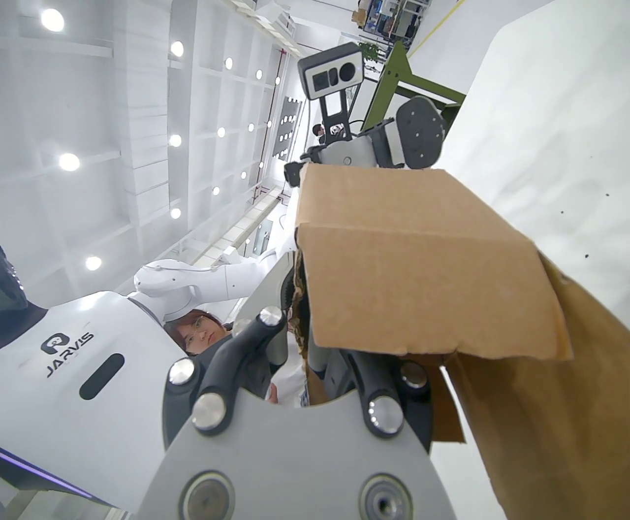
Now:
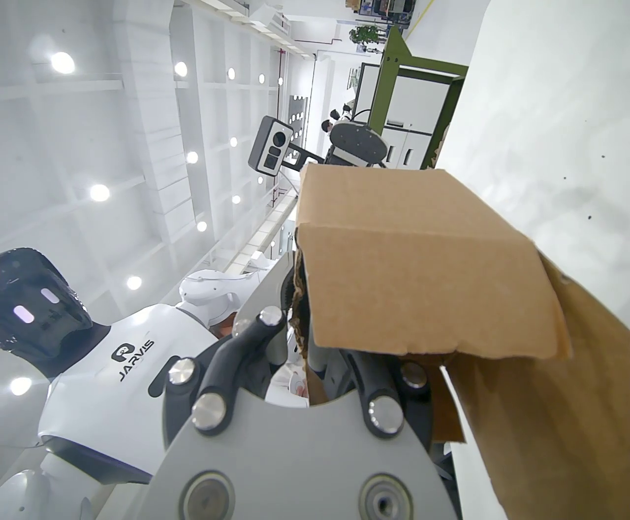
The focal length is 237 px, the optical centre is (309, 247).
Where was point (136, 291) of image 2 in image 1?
[94, 272]
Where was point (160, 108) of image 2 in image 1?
[149, 84]
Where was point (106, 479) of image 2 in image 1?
[24, 485]
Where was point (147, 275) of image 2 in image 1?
[109, 256]
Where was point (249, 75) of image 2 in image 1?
[247, 68]
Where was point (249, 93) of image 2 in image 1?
[244, 87]
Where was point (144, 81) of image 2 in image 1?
[136, 54]
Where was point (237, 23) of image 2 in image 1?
[243, 15]
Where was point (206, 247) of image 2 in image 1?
[178, 236]
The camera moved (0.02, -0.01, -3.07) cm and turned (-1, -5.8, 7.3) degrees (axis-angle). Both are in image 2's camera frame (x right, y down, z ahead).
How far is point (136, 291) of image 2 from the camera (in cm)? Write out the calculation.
In image 1: (94, 272)
Lens distortion: too large to triangulate
Depth by eye ≈ 384.1 cm
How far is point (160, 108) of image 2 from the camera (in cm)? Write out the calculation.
In image 1: (149, 84)
Lens distortion: too large to triangulate
Depth by eye ≈ 351.7 cm
